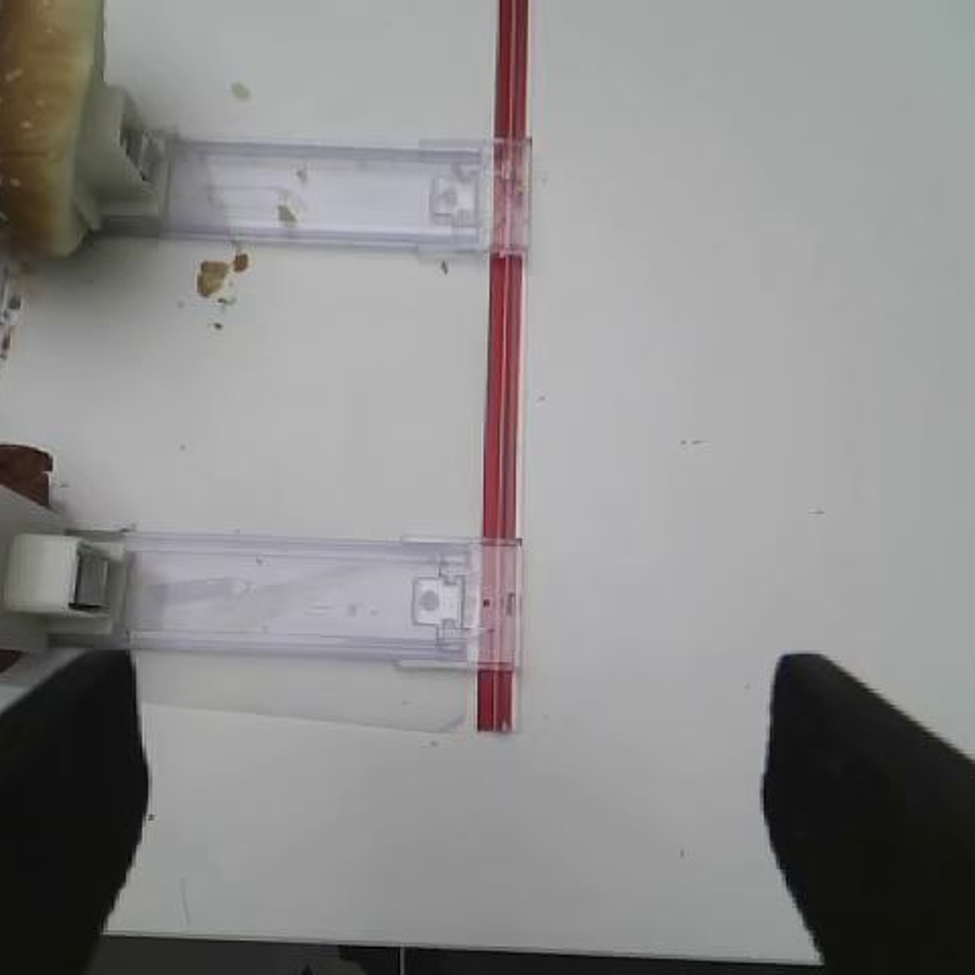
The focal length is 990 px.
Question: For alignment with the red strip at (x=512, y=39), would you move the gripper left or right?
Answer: That's right.

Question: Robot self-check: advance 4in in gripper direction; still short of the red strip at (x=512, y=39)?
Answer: Yes.

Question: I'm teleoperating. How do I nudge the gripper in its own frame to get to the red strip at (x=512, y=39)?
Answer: Move 0.8in to the right, 3.2in up and 10.6in forward.

